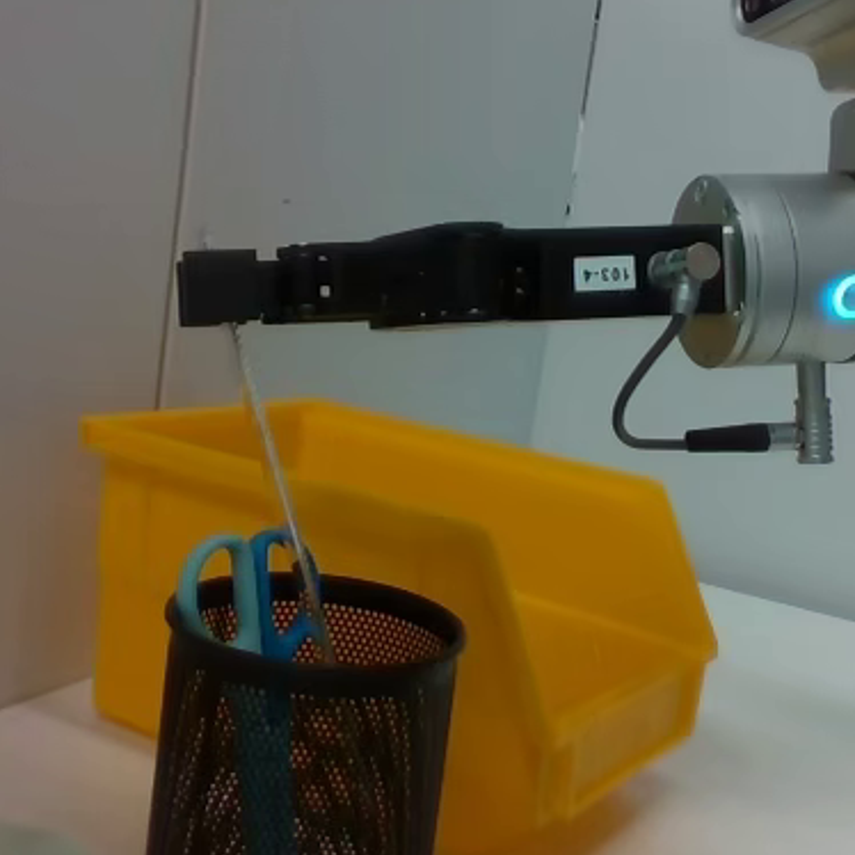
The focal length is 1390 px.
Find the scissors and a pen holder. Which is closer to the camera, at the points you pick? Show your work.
Scissors: pixel (259, 613), depth ≈ 39.6 cm
Pen holder: pixel (296, 801), depth ≈ 35.8 cm
Compare the depths: 35.8 < 39.6
Closer to the camera: pen holder
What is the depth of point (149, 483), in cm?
51.9
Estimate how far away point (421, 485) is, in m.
0.608
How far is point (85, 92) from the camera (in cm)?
53.0
